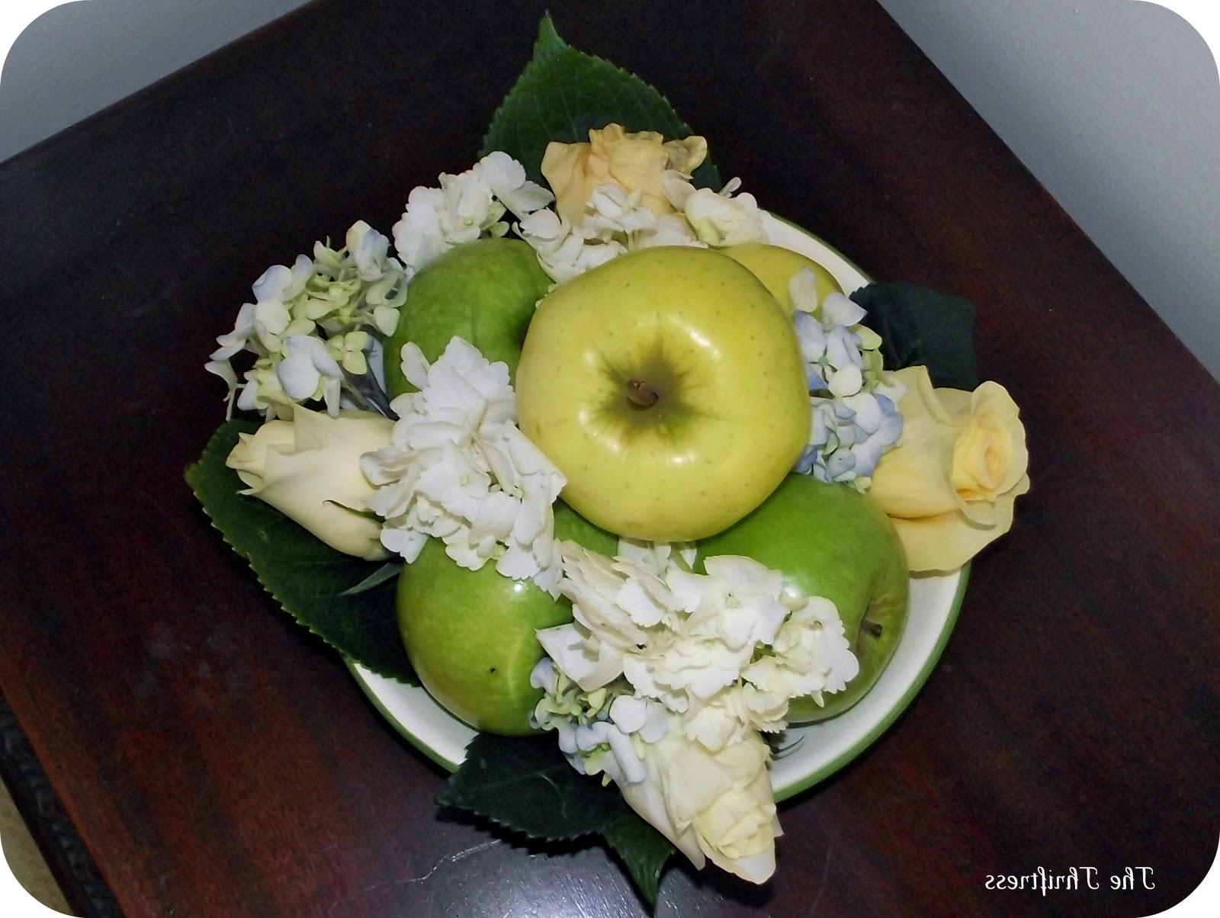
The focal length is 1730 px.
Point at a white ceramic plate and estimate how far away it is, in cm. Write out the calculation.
Pixel: (802, 741)
Endpoints: (436, 761), (967, 566)
Span in the image = sqrt((967 - 436)**2 + (761 - 566)**2) = 566 px
Physical span ~ 17.2 cm
Depth = focal length * physical span / span in the image = 1730 * 17.2 / 566 = 52.6 cm
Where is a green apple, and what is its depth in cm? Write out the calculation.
Pixel: (664, 393)
Endpoints: (593, 269), (740, 518)
Span in the image = sqrt((740 - 593)**2 + (518 - 269)**2) = 289 px
Physical span ~ 7.9 cm
Depth = focal length * physical span / span in the image = 1730 * 7.9 / 289 = 47.3 cm
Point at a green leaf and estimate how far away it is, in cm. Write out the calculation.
Pixel: (302, 566)
Endpoints: (199, 460), (416, 682)
Span in the image = sqrt((416 - 199)**2 + (682 - 460)**2) = 310 px
Physical span ~ 9.5 cm
Depth = focal length * physical span / span in the image = 1730 * 9.5 / 310 = 53.0 cm
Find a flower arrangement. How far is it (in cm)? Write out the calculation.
Pixel: (603, 470)
Endpoints: (274, 269), (890, 653)
Span in the image = sqrt((890 - 274)**2 + (653 - 269)**2) = 726 px
Physical span ~ 21.1 cm
Depth = focal length * physical span / span in the image = 1730 * 21.1 / 726 = 50.3 cm
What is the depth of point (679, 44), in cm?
65.7
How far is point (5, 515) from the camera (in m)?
0.59
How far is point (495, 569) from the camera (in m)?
0.50
